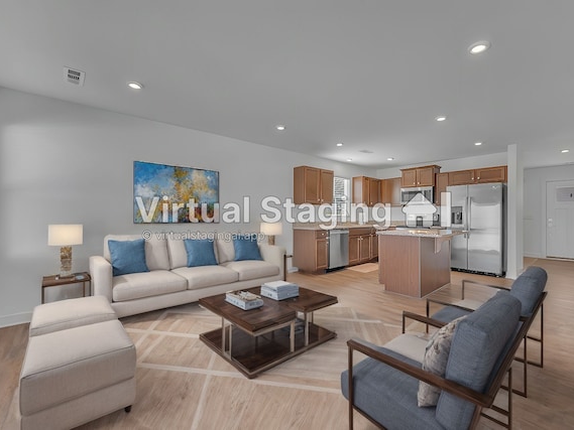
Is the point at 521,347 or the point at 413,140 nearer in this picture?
the point at 521,347

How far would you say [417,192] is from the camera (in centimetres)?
657

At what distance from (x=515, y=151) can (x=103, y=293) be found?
6.71m

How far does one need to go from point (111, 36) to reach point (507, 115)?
4.45m

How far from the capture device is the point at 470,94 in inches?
117

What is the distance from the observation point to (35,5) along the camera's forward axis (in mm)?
1846

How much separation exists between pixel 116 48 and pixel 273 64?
1.27 metres

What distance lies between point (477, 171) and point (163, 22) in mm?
6176

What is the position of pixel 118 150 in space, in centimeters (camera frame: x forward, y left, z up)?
(379, 223, 86)

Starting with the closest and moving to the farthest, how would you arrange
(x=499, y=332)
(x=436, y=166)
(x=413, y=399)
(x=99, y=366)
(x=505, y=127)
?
(x=499, y=332)
(x=413, y=399)
(x=99, y=366)
(x=505, y=127)
(x=436, y=166)

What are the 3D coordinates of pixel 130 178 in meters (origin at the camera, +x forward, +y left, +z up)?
(3.88, 2.12, 0.49)

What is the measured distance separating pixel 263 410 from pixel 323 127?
360cm

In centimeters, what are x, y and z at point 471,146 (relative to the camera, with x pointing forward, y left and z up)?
(520, -351, 130)

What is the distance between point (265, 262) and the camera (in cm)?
430

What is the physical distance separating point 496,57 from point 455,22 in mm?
724

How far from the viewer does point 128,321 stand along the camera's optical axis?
317cm

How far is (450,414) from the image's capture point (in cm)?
106

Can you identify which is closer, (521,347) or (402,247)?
(521,347)

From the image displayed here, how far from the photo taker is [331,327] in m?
2.95

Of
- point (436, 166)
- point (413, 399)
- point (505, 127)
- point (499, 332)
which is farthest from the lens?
point (436, 166)

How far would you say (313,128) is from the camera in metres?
4.26

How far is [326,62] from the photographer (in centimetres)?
244

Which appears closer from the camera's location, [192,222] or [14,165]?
[14,165]
